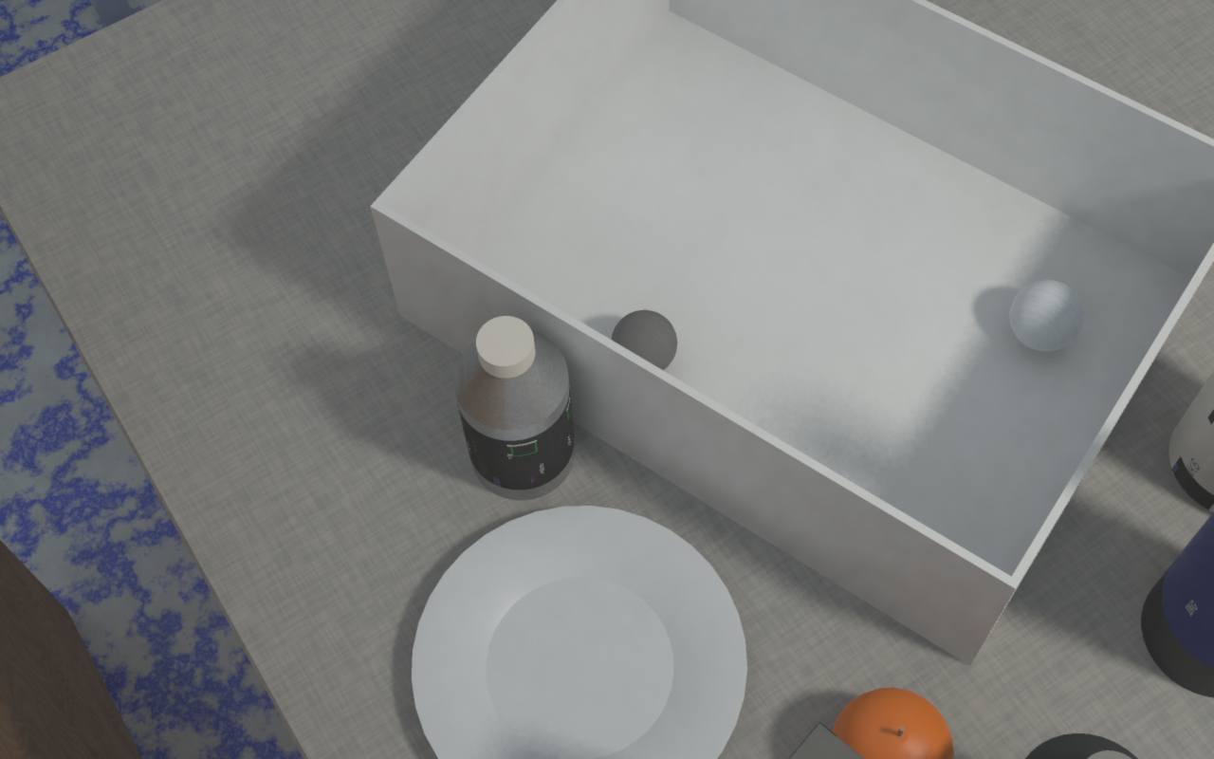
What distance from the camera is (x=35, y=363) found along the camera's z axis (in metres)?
1.849

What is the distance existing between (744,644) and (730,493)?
0.084 metres

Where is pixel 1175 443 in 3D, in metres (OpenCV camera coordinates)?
(0.328, 0.037, 0.902)

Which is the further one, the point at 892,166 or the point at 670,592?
the point at 892,166

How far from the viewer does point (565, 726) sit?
84.7 cm

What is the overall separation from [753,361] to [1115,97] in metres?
0.258

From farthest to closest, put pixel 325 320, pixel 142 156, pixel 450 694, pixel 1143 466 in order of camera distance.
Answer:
pixel 142 156, pixel 325 320, pixel 1143 466, pixel 450 694

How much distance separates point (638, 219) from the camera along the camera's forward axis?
1002 millimetres

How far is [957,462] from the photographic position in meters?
0.917

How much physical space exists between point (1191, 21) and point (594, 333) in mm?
523

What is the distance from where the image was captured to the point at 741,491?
2.845 ft

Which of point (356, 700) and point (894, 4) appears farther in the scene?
point (894, 4)

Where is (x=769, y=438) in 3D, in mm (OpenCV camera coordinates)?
(83, 30, 797)

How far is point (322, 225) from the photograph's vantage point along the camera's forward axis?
1.009 meters

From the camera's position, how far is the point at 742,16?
1040mm

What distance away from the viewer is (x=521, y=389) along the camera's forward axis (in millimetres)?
823

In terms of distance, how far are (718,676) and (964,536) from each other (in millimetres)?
167

